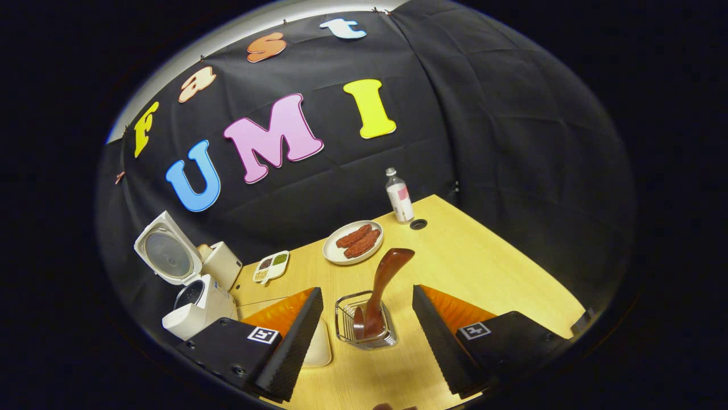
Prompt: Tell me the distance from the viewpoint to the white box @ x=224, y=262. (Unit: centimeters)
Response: 54.2 centimeters

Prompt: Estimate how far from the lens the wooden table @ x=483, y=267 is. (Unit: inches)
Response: 11.3 inches

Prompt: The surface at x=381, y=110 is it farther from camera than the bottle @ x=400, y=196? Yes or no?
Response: Yes

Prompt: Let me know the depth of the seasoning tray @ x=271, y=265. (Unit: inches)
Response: 22.4 inches

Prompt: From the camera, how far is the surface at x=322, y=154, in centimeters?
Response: 64.7 centimeters

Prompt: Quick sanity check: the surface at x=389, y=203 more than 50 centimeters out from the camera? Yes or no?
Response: Yes

